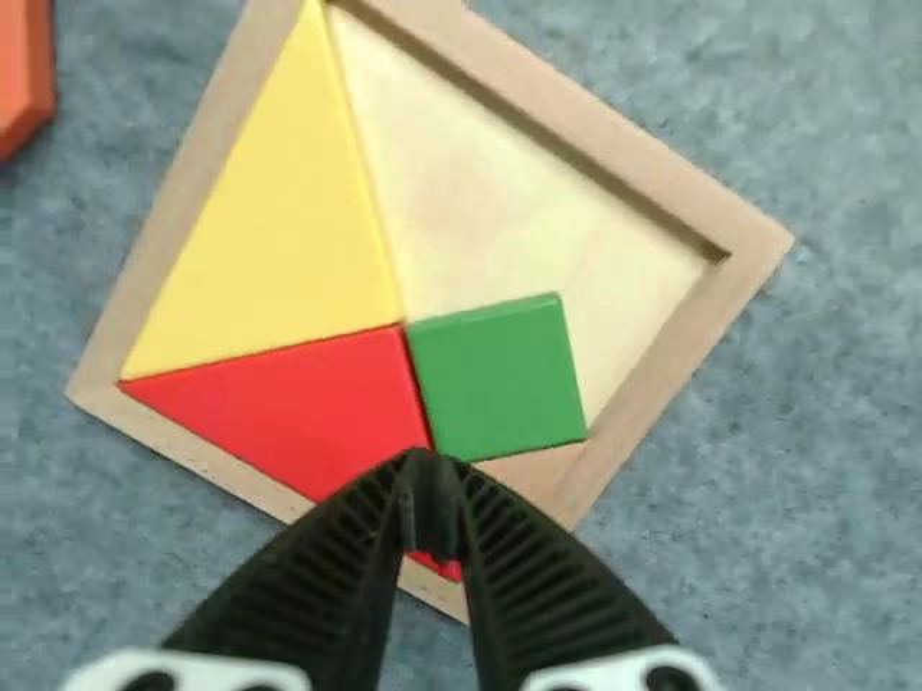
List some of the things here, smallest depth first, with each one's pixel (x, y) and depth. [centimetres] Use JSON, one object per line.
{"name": "orange block", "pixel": [18, 74], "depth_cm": 13.3}
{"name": "wooden puzzle tray", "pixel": [347, 177], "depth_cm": 13.7}
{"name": "yellow triangle block", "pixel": [287, 246], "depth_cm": 14.1}
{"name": "green square block", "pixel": [497, 379], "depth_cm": 14.8}
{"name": "red triangle block", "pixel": [314, 416], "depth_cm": 15.2}

